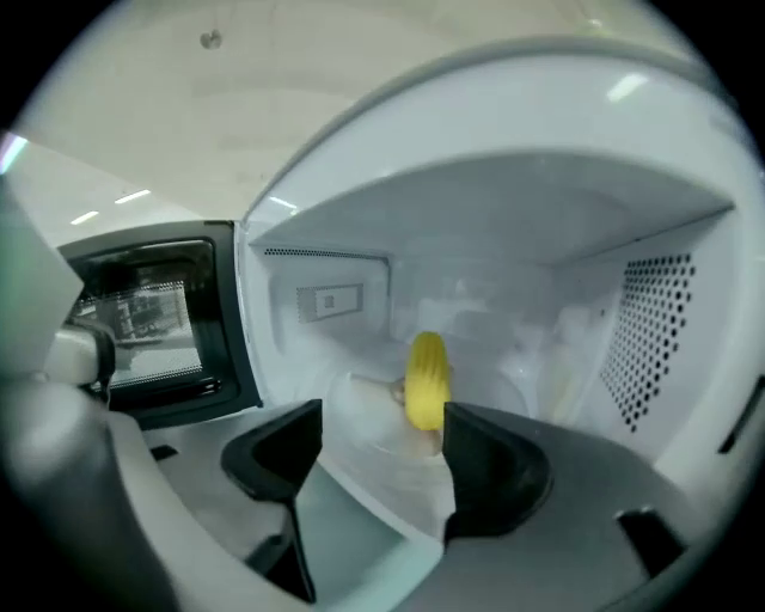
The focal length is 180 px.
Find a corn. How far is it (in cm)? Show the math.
Pixel: (427, 380)
Edge pixels: (404, 381), (450, 381)
Span in the image = 450 - 404 = 46 px
True span ≈ 4.5 cm
Depth = focal length * true span / span in the image = 180 * 4.5 / 46 = 17.6 cm
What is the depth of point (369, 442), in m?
0.14
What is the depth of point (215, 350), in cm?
16.7
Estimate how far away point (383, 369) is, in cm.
25.2
